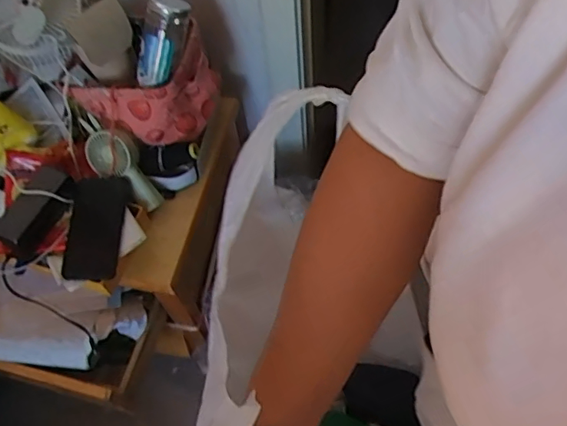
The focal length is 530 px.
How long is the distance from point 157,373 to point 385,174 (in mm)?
1046

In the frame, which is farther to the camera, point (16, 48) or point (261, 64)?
point (261, 64)

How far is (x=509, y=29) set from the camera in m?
0.194

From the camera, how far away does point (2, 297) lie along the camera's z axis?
0.857 metres

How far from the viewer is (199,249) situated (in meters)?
0.979

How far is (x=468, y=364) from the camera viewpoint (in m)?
0.258

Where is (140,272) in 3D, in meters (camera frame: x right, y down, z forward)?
(-0.214, 0.089, 0.798)

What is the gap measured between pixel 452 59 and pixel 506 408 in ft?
0.528

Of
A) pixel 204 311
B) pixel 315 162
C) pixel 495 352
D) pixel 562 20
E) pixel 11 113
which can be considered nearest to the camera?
pixel 562 20

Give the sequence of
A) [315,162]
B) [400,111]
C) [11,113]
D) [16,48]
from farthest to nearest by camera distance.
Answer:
[315,162] → [11,113] → [16,48] → [400,111]

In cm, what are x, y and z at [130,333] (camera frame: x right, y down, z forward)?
(-25.2, 19.8, 87.3)

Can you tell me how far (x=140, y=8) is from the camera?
84.8cm

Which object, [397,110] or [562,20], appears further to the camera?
[397,110]

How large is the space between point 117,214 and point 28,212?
10.44 inches

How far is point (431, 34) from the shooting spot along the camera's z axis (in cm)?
25.3

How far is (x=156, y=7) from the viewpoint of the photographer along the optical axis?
2.373 ft

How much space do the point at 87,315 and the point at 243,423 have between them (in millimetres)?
639

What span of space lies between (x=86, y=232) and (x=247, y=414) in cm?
85.6

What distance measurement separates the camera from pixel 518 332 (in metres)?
0.227

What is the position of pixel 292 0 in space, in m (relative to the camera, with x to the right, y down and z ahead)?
(0.017, -0.398, 0.995)

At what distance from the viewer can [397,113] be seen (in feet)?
0.951

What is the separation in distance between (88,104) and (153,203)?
177 mm

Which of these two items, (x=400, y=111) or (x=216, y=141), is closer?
(x=400, y=111)
